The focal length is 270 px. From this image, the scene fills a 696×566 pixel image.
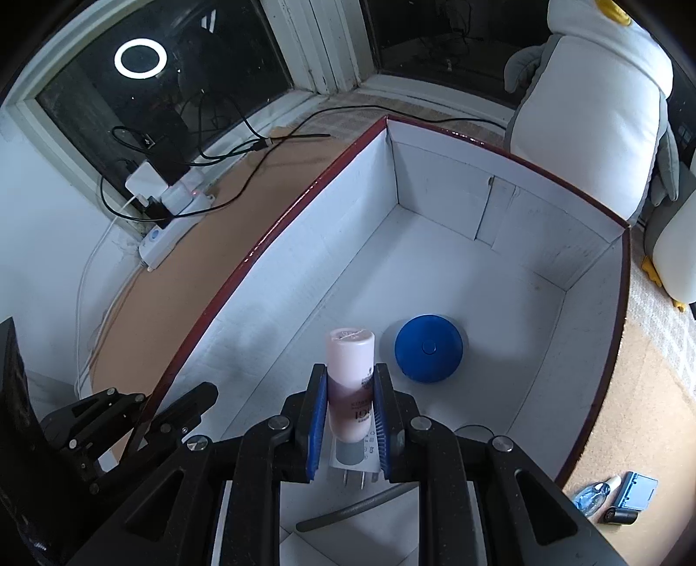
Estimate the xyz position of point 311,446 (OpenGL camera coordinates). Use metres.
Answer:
(-0.011, -0.042, -0.070)

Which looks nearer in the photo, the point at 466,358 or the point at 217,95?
the point at 466,358

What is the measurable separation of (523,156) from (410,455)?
285mm

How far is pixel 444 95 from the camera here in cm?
30.7

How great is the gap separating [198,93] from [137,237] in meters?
0.243

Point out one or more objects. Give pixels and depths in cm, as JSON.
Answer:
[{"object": "box", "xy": [500, 205], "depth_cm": 16.8}, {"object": "pink tube", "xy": [350, 383], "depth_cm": 10.5}]

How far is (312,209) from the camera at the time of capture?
0.155m

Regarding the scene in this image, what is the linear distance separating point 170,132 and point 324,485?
1.471 ft

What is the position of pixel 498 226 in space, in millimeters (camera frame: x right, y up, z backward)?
(121, 61, -188)

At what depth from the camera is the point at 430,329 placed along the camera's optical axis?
18.6 centimetres

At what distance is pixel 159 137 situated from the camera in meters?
0.237

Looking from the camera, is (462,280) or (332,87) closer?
(462,280)

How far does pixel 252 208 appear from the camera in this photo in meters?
0.298

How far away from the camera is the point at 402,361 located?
182mm

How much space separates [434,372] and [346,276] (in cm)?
10.9

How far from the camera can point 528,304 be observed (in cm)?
18.8

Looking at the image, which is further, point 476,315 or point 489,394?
point 476,315

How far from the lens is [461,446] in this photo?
68 mm
